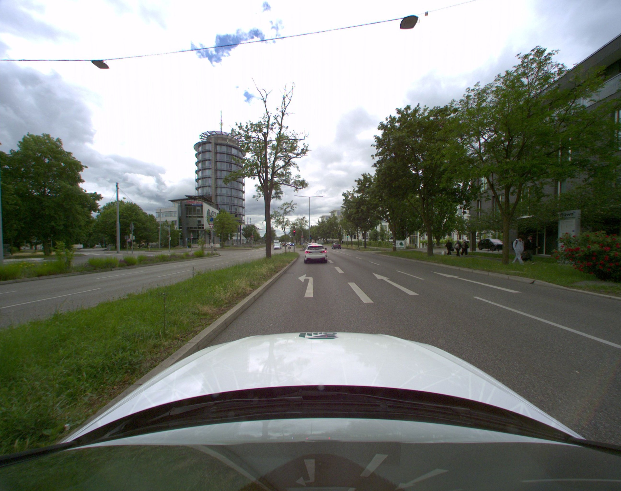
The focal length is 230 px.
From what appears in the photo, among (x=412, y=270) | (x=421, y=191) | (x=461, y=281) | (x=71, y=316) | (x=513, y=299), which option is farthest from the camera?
(x=421, y=191)

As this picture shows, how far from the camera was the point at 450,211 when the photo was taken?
1535 inches

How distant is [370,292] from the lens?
7.14 m

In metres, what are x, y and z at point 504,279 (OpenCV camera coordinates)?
(7.12, 1.31, 8.70)

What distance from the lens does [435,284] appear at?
810 cm

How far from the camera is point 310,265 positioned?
1608 centimetres

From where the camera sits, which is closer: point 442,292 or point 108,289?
point 442,292

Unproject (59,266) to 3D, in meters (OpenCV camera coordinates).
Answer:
(-14.67, 1.25, 13.33)

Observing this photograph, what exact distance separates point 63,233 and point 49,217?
11.3ft

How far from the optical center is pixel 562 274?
315 inches

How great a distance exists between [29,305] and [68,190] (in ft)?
97.0

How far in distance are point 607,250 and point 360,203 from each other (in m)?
22.2

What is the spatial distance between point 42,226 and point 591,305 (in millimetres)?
43428

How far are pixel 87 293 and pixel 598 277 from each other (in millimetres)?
17179

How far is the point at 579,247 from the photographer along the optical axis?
757 cm

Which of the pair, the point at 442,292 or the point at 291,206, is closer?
the point at 442,292

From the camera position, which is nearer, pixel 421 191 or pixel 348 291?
pixel 348 291

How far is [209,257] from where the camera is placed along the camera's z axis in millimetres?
30339

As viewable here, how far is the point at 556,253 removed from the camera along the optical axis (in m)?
8.40

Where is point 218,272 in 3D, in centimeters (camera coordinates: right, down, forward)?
(-393, 115, 943)

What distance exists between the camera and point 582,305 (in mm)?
5221

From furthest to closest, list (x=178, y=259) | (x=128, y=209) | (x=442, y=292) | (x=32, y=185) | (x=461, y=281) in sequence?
(x=128, y=209)
(x=32, y=185)
(x=178, y=259)
(x=461, y=281)
(x=442, y=292)

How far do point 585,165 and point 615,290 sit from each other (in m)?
6.40
